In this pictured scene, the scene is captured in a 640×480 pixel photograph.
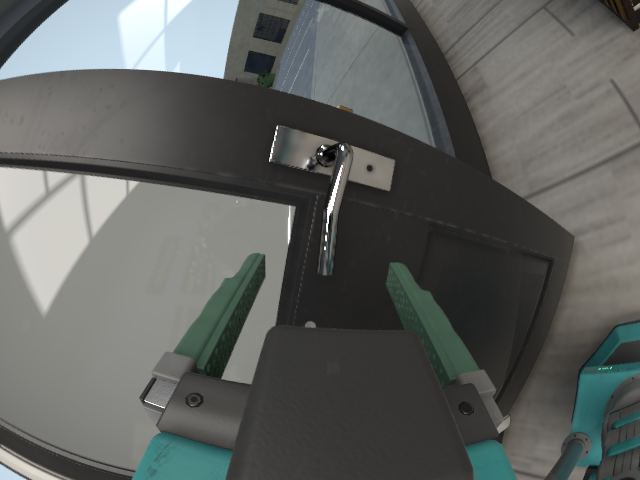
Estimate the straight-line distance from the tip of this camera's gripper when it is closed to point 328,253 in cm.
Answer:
6.0

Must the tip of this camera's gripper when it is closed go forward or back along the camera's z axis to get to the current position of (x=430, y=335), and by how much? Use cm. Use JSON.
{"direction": "back", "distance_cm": 7.4}

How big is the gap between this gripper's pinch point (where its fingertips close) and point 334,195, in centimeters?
7.6

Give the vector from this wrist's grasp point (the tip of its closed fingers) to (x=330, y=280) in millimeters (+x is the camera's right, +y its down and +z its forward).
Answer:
(8, 28, 135)

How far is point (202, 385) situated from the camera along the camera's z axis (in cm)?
5.3

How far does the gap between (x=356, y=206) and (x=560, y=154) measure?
42.11 inches

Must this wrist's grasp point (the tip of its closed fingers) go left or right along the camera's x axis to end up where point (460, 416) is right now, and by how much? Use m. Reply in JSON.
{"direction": "right", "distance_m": 0.030}

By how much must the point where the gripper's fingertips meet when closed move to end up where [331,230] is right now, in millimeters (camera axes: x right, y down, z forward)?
(5, -28, 55)

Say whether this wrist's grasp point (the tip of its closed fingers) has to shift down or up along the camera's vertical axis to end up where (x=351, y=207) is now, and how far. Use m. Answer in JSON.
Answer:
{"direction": "up", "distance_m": 0.057}

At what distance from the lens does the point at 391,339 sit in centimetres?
4.6

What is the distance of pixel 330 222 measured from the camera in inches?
8.68

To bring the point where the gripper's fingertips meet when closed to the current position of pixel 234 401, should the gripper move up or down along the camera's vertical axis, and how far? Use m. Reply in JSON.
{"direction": "down", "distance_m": 0.018}

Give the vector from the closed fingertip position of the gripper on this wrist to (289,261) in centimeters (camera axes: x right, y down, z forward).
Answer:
(-4.0, 0.5, 12.7)

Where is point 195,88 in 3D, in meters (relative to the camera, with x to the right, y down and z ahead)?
(-0.129, -0.157, 0.214)

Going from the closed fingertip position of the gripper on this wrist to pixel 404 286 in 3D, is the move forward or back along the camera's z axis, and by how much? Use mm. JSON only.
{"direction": "back", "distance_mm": 34}

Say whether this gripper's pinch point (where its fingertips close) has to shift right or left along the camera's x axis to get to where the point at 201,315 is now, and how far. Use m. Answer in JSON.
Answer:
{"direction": "left", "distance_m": 0.054}

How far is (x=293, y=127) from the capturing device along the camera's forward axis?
0.842ft

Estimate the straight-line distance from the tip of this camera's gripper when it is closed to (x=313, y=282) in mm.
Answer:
133

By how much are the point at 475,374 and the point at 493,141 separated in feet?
4.53

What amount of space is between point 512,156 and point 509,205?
80.7 centimetres
